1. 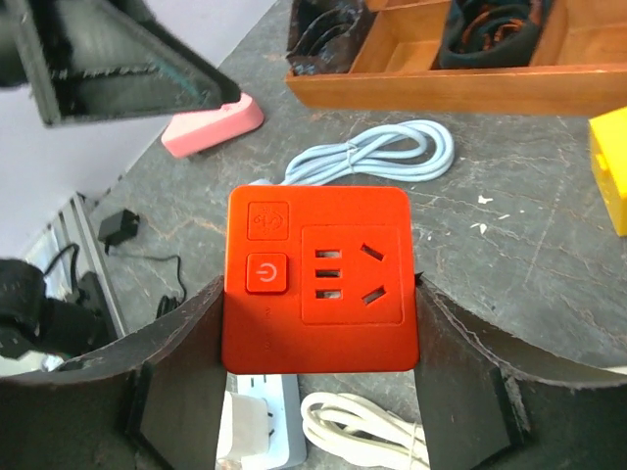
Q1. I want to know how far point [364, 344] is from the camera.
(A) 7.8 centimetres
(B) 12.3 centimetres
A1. (B)

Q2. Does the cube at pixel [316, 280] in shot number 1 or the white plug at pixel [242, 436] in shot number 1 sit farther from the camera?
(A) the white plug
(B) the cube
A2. (A)

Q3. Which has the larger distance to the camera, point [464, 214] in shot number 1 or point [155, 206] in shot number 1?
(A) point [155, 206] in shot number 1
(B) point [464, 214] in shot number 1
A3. (A)

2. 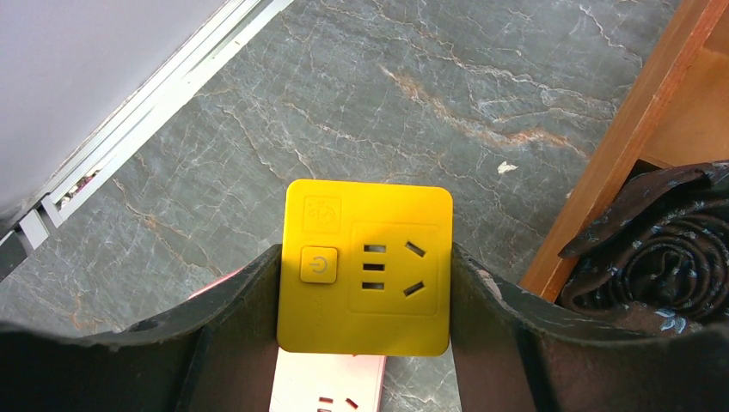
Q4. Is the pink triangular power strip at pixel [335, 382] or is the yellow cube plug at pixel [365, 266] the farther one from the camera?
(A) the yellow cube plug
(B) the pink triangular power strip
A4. (B)

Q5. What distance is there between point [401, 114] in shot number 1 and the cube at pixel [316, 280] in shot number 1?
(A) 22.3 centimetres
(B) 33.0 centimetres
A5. (B)

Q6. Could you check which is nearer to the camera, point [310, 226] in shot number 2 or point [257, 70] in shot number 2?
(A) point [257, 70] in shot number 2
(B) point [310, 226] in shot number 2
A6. (B)

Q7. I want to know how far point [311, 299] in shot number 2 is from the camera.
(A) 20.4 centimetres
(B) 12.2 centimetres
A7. (B)

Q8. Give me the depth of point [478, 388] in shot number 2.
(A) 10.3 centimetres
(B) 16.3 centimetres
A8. (A)

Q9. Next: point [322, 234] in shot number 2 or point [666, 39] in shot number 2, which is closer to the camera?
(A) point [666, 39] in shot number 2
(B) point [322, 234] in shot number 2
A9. (B)

